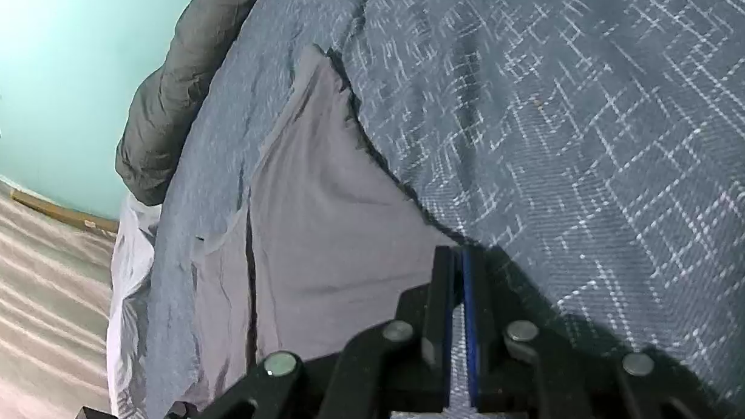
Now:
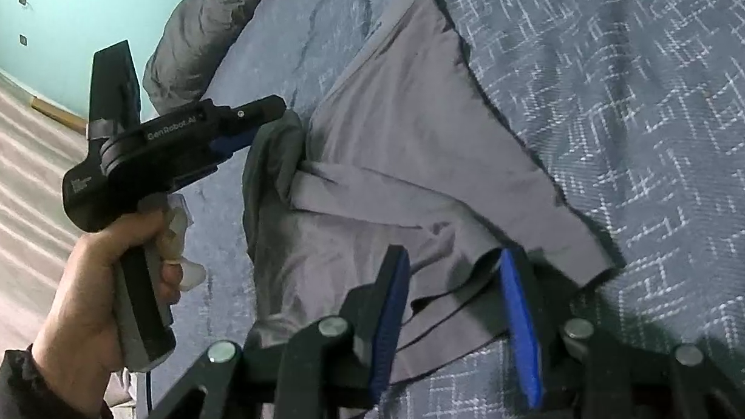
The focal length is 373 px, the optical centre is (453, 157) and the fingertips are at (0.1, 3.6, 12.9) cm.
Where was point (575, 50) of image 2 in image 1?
[436, 87]
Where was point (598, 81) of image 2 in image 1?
[450, 113]
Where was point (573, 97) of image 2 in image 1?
[434, 131]
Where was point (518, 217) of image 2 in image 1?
[398, 247]
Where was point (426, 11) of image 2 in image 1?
[326, 74]
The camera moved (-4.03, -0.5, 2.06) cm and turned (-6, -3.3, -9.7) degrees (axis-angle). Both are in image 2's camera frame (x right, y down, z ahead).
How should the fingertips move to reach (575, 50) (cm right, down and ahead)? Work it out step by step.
Same point in image 1: (436, 87)
Lens distortion: too large to triangulate
Depth ≈ 13.5 cm
Right of the camera ≈ 4.8 cm
Down from the camera ≈ -4.2 cm
From the fingertips = (right, down, depth) - fingertips = (4.8, -4.2, 13.5) - (0.1, 3.6, 12.9) = (4.7, -7.8, 0.6) cm
Would closing now pinch that exact spot? no
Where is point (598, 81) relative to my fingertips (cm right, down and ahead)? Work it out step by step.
Same point in image 1: (450, 113)
Lens distortion: too large to triangulate
Depth ≈ 12.3 cm
Right of the camera ≈ 5.2 cm
Down from the camera ≈ -2.7 cm
From the fingertips = (right, down, depth) - fingertips = (5.2, -2.7, 12.3) - (0.1, 3.6, 12.9) = (5.1, -6.3, -0.6) cm
Would closing now pinch that exact spot? no
